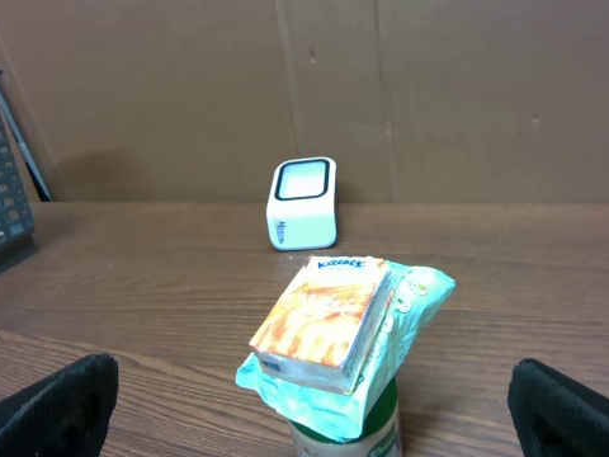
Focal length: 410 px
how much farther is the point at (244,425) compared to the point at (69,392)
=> 23.2 cm
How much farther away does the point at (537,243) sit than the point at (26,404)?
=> 39.9 cm
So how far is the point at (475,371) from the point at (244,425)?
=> 18.4 cm
